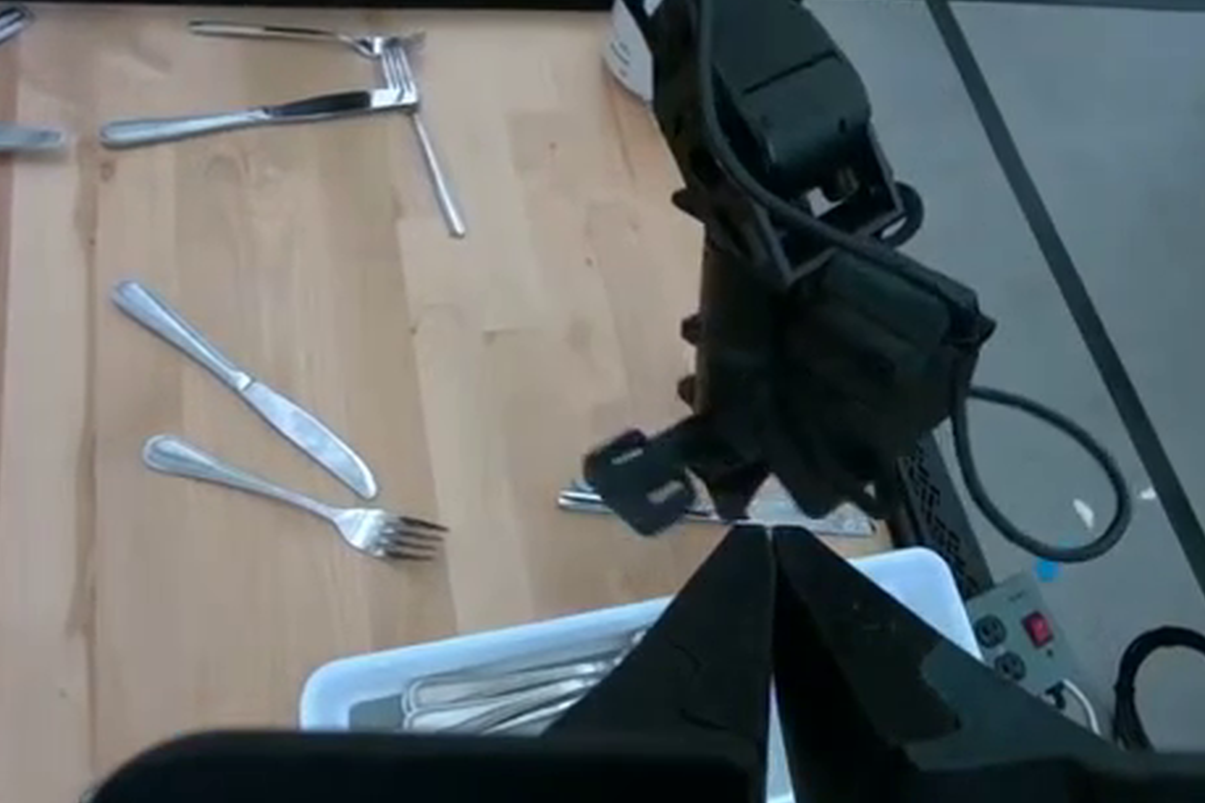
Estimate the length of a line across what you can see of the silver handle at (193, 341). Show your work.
Real span ~ 10.8 cm
Endpoints: (116, 286), (251, 382)
Apparent span = sqrt((251 - 116)**2 + (382 - 286)**2) = 166 px
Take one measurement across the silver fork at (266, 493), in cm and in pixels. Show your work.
Real span ~ 18.0 cm
Endpoints: (145, 453), (434, 549)
Apparent span = sqrt((434 - 145)**2 + (549 - 453)**2) = 305 px
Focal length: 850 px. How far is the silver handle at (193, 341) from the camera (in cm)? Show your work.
Distance = focal length * real span / apparent span = 850 * 10.8 / 166 = 55.3 cm
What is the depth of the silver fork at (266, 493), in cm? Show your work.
Distance = focal length * real span / apparent span = 850 * 18.0 / 305 = 50.2 cm
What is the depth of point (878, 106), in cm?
206.0
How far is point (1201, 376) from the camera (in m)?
1.936
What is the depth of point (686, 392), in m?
0.467
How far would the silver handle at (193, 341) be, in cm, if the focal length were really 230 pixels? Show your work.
Distance = focal length * real span / apparent span = 230 * 10.8 / 166 = 15.0 cm
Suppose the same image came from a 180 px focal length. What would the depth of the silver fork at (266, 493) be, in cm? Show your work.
Distance = focal length * real span / apparent span = 180 * 18.0 / 305 = 10.6 cm
